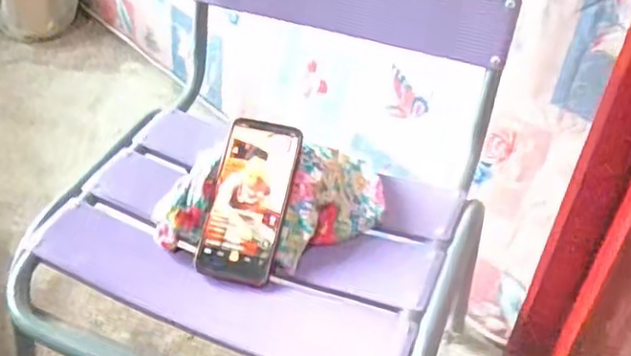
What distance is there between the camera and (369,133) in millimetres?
1121

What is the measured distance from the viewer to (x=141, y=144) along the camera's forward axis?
78.1 cm

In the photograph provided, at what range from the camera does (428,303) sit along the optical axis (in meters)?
0.60

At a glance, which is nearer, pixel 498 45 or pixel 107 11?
pixel 498 45

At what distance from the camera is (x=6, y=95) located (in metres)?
1.61

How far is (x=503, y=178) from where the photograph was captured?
936 mm

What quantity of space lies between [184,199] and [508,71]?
467 millimetres

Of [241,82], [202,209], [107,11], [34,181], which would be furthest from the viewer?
[107,11]

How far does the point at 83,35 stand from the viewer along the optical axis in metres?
1.83

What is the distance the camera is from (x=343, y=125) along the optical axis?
1169 millimetres

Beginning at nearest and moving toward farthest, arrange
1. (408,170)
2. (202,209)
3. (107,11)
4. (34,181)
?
(202,209)
(408,170)
(34,181)
(107,11)

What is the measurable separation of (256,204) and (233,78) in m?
0.87

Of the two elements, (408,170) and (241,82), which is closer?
(408,170)

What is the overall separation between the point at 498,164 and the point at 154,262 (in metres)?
0.52

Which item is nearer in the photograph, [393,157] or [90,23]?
[393,157]

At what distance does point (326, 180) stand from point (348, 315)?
0.471ft

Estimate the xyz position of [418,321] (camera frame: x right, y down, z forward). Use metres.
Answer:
(0.094, 0.131, 0.588)

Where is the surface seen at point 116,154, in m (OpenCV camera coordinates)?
(-0.234, -0.027, 0.753)

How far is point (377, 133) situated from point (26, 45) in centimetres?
122.9

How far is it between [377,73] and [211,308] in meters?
0.57

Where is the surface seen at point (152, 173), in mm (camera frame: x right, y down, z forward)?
(-197, -5, 774)

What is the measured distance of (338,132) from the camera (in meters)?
1.18

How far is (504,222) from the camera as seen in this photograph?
975mm
